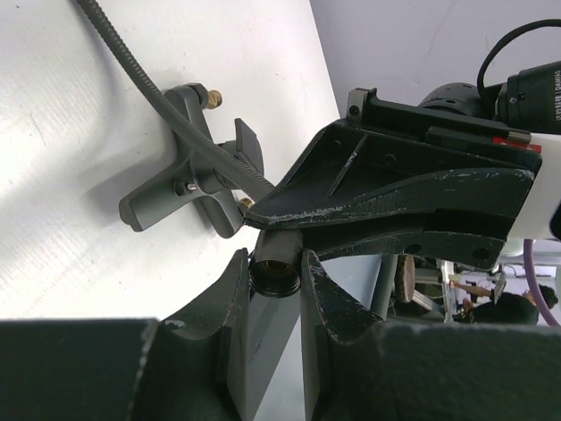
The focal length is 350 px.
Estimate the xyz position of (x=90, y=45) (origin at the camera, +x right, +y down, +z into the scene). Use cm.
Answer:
(-16.2, -14.1, 29.9)

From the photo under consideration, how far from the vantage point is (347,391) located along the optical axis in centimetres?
5.7

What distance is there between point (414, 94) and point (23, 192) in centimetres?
75.5

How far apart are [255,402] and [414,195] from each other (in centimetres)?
44.0

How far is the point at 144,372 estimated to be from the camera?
0.041m

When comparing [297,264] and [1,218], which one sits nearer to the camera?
[297,264]

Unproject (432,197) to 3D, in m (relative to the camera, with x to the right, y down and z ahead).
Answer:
(0.069, -0.006, 0.158)

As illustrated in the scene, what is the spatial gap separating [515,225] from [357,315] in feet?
0.463

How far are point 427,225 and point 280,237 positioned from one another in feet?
0.262

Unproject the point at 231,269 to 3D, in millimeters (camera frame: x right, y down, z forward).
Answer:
(-16, 20, 118)

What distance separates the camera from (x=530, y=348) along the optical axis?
33mm

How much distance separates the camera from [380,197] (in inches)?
6.06

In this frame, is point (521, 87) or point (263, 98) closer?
point (521, 87)

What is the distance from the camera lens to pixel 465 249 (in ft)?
0.586

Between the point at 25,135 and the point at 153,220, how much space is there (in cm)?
11.1

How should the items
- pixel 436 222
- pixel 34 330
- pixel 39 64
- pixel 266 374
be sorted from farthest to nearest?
pixel 266 374 → pixel 39 64 → pixel 436 222 → pixel 34 330

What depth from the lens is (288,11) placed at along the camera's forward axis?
2.007ft

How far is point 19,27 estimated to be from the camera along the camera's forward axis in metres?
0.253

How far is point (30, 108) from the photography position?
0.846ft

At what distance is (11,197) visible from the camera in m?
0.245

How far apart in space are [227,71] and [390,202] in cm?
37.2

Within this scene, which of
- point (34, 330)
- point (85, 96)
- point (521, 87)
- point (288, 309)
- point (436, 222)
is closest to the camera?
point (34, 330)

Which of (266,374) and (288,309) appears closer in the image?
(266,374)
